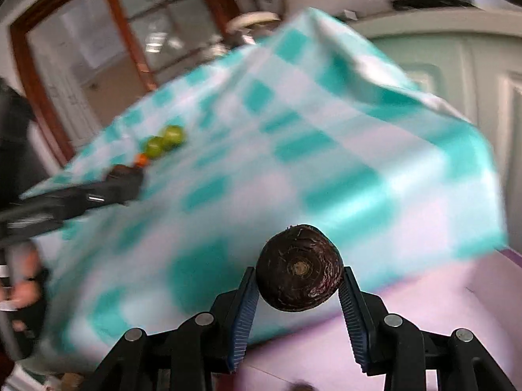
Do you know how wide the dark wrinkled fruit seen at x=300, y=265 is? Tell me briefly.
The true width of the dark wrinkled fruit seen at x=300, y=265 is 0.041 m.
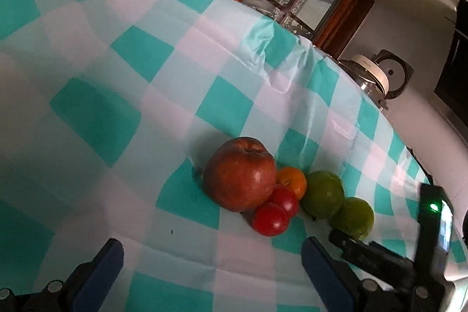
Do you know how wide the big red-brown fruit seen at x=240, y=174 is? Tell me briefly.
The true width of the big red-brown fruit seen at x=240, y=174 is 0.061 m.
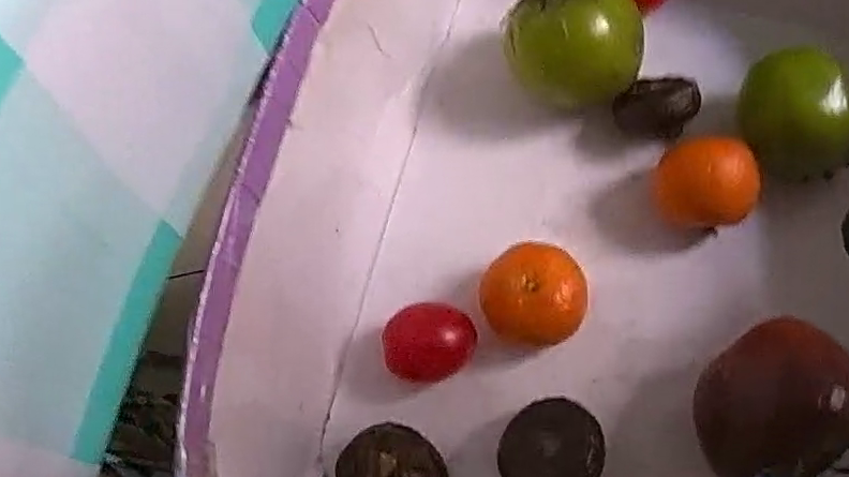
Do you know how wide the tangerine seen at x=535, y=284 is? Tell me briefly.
The true width of the tangerine seen at x=535, y=284 is 0.038 m.
